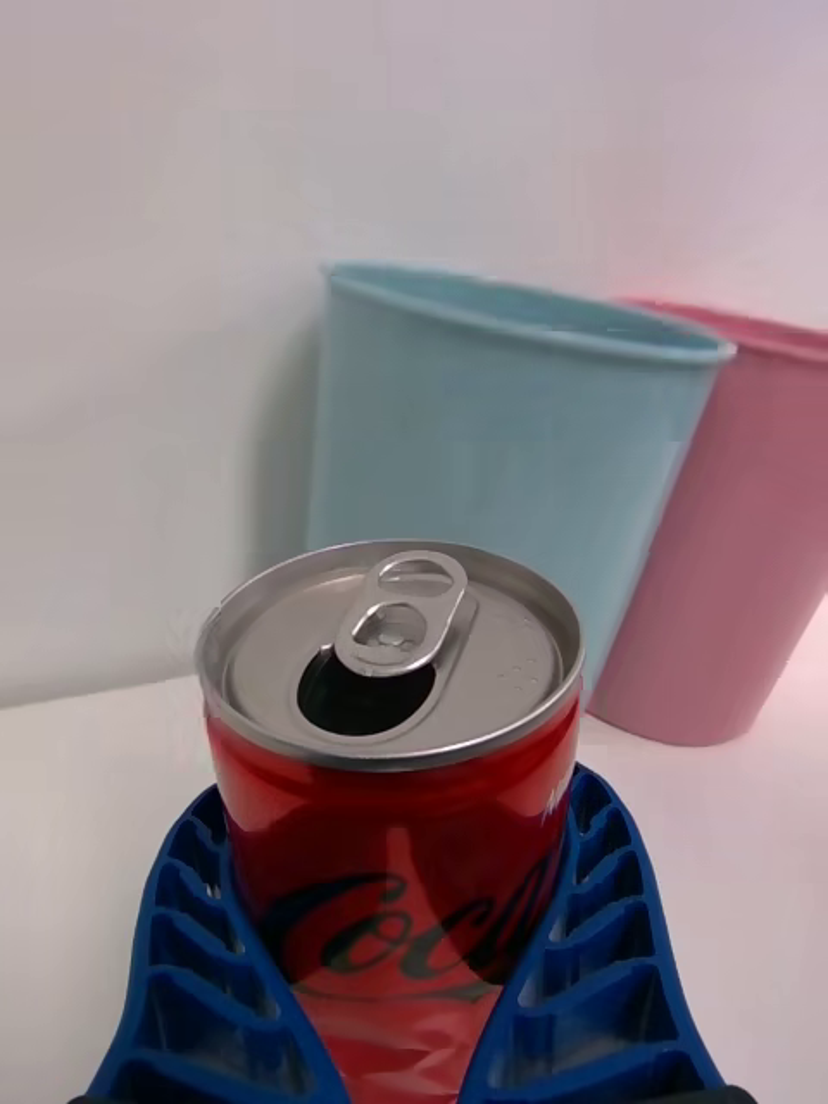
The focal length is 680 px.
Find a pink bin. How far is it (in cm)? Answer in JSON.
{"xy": [740, 554], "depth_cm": 33.0}
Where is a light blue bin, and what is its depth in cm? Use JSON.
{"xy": [561, 439], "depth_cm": 21.7}
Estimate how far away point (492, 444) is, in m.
0.22
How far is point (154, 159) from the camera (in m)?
0.26
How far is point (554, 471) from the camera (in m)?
0.22
